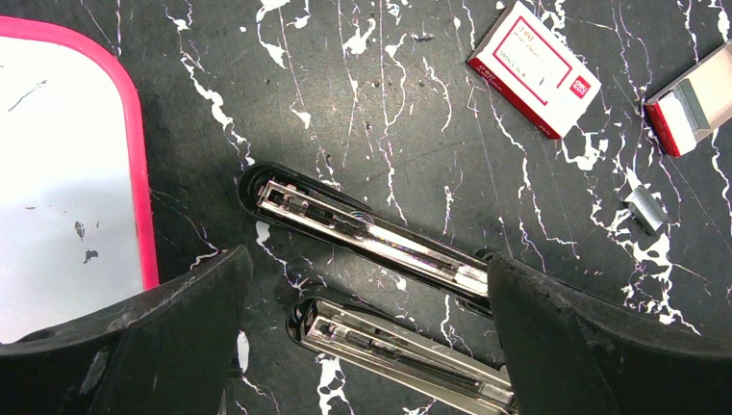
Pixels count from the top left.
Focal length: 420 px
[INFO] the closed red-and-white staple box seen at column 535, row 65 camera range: 8.7 inches
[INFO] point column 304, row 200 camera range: 7.9 inches
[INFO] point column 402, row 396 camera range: 9.6 inches
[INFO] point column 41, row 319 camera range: 5.5 inches
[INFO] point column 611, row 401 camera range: 2.8 inches
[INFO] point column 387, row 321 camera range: 8.7 inches
